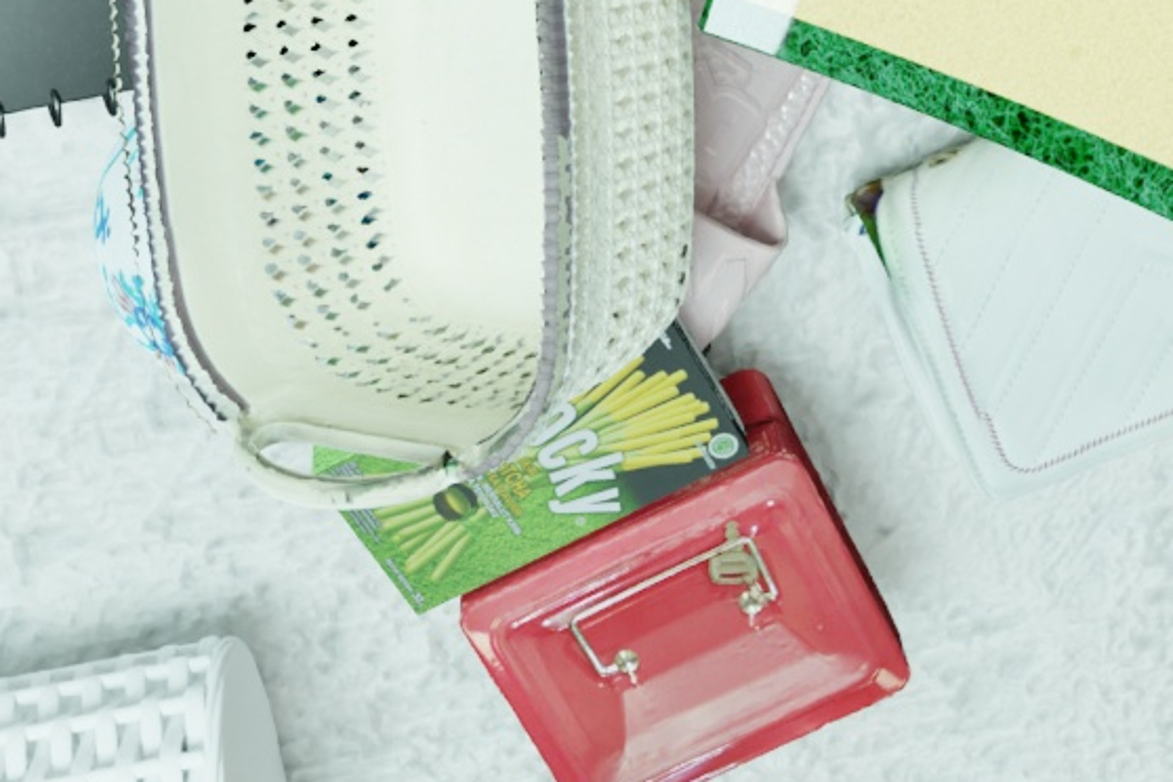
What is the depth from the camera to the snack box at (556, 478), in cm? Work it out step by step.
Opposite edges: (384, 572), (719, 381)
True size across the line of sight ≈ 14.9 cm
Size in the image = sqrt((719 - 384)^2 + (572 - 381)^2) = 386 px
Focal length ≈ 1930 px
Distance from the camera = focal length * true size / size in the image = 1930 * 14.9 / 386 = 74.5 cm
